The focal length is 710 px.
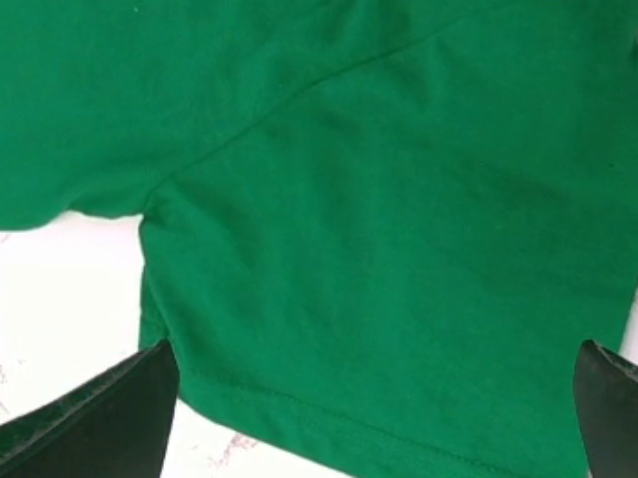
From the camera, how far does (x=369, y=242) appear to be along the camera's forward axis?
0.23 meters

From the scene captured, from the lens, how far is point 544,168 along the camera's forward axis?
19.2 centimetres

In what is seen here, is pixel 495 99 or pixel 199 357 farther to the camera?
pixel 199 357

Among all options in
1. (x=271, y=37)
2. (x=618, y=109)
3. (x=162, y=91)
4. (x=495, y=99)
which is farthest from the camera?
(x=162, y=91)

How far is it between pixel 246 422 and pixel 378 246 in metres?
0.09

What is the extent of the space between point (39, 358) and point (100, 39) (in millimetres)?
145

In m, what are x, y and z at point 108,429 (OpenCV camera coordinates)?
(-0.033, 0.030, 0.115)

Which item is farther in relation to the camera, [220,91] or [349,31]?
[220,91]

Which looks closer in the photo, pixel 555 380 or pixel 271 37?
pixel 555 380

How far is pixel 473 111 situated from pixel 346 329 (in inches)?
3.30

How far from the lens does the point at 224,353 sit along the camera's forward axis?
262 mm

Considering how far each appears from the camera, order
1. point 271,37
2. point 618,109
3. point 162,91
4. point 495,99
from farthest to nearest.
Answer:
point 162,91 > point 271,37 > point 495,99 > point 618,109

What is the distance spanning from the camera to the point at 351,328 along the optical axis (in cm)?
23.6

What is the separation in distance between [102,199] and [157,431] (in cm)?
15.8

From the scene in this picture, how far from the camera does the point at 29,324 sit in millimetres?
323

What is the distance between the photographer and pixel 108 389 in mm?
118

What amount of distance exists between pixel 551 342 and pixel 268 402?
10.7 centimetres

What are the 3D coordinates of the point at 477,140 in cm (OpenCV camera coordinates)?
(4.5, -2.8, 20.0)

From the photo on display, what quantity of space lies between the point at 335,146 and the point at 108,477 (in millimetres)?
135

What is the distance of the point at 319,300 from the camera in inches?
9.44

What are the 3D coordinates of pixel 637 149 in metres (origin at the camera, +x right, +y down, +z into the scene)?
(0.081, -0.023, 0.175)

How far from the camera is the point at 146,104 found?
0.26 m

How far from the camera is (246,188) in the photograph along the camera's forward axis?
0.24 m
